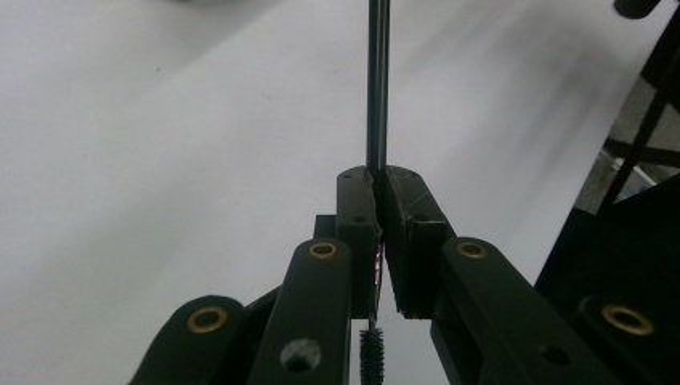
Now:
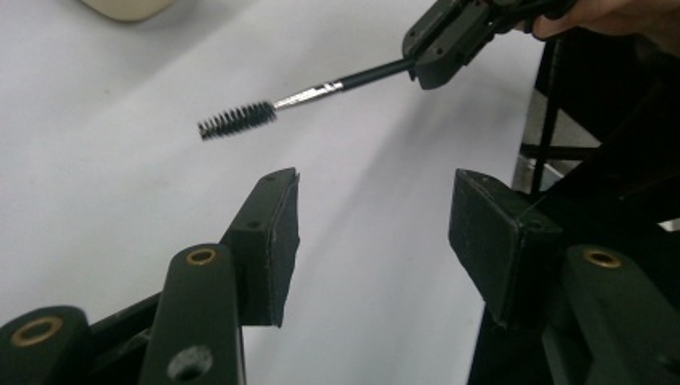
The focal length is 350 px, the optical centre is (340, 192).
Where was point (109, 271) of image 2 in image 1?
[140, 248]
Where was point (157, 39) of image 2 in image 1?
[212, 14]
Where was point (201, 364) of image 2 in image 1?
on the gripper
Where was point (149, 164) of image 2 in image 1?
[188, 146]
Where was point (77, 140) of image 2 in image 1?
[126, 116]
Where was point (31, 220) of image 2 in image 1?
[79, 190]
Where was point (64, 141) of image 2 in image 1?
[114, 117]
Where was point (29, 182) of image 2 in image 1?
[81, 153]
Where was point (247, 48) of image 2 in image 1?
[301, 28]
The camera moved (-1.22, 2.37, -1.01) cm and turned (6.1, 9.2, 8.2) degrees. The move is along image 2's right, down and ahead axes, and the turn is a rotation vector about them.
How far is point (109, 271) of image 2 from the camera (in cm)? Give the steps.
In image 1: (140, 248)
Lens distortion: small
With the camera's turn undone = (140, 248) rotated by (-6.1, -9.2, -8.2) degrees = (65, 333)
Disparity in y = 333 − 271 = 62 px
Pixels from centre = 333 − 192 = 141 px
Depth = (focal length × move down − pixels from centre × move ahead) / disparity = (350 × 2.37 − 141 × (-1.01)) / 62 = (829.5 − (-142.41)) / 62 = 971.91 / 62 = 15.7 cm
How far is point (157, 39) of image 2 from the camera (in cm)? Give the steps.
In image 1: (212, 14)
Lens distortion: small
With the camera's turn undone = (212, 14) rotated by (-6.1, -9.2, -8.2) degrees = (129, 71)
Disparity in y = 71 − 39 = 32 px
Pixels from centre = 71 − 192 = -121 px
Depth = (focal length × move down − pixels from centre × move ahead) / disparity = (350 × 2.37 − (-121) × (-1.01)) / 32 = (829.5 − 122.21) / 32 = 707.29 / 32 = 22.1 cm
